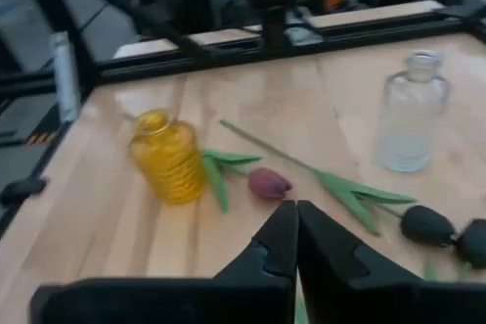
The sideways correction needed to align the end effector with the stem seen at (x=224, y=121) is eight centimetres left.
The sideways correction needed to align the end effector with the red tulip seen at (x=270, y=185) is one centimetre left.
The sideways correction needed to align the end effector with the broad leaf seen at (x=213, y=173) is eight centimetres left.
